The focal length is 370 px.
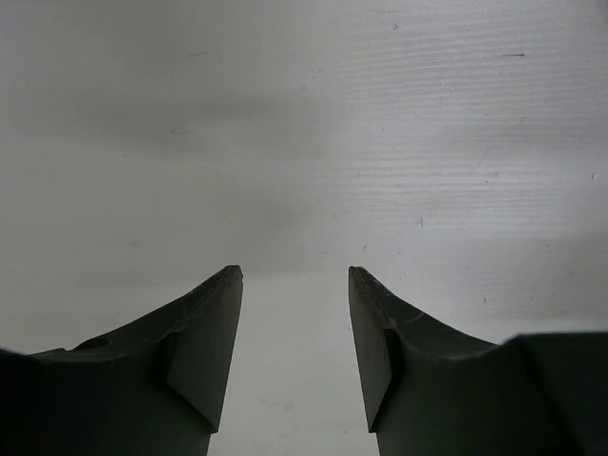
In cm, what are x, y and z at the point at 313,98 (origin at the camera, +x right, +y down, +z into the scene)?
(0.3, -5.9, 16.3)

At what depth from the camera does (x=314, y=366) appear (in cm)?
27.8

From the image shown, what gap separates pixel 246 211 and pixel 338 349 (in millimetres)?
129

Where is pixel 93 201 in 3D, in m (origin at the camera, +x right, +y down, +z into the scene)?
(-0.111, -0.016, 0.193)

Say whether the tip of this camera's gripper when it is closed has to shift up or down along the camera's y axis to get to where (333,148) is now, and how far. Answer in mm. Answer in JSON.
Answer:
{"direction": "up", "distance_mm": 57}

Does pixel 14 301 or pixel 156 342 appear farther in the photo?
pixel 14 301

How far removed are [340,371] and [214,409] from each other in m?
0.188

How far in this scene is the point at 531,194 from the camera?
7.61 inches

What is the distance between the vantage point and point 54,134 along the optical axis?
17.1 centimetres

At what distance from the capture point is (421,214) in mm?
200

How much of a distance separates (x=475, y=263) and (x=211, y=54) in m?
0.181

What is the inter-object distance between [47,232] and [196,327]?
0.161 m

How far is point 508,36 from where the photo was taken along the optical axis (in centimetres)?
15.0

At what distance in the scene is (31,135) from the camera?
0.171 m

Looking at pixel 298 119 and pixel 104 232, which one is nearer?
pixel 298 119

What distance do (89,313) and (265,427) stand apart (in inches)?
7.18

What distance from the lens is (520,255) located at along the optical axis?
8.54 inches

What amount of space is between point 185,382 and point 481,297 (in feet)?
0.678

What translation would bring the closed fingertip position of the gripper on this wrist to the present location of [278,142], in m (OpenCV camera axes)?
(-0.007, -0.059, 0.026)

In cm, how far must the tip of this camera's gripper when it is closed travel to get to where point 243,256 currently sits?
7.3

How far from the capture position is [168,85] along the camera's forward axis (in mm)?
159

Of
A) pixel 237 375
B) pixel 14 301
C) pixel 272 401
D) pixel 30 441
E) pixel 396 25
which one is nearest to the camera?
pixel 30 441

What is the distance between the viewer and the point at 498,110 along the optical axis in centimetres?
16.7

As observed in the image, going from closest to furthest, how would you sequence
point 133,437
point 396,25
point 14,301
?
point 133,437 → point 396,25 → point 14,301

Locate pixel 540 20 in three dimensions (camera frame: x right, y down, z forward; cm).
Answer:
(9.3, -8.5, 14.6)

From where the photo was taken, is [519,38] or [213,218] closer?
[519,38]

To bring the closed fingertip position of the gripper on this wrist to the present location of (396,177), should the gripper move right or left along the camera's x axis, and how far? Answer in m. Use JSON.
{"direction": "right", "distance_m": 0.051}
